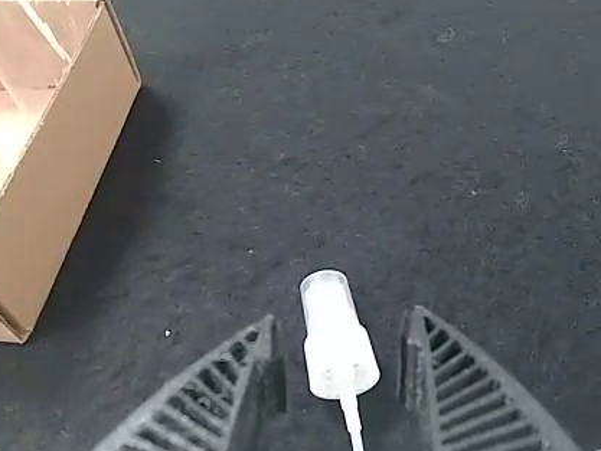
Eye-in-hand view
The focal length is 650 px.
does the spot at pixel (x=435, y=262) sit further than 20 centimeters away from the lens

Yes

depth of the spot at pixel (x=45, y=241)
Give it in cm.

~26.1 centimeters

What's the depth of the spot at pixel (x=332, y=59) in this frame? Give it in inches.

~13.0 inches

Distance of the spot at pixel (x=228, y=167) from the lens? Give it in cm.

~29.3 centimeters

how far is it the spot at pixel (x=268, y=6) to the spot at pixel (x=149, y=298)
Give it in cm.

~19.0 centimeters

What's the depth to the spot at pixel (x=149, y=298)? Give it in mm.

~256 millimeters

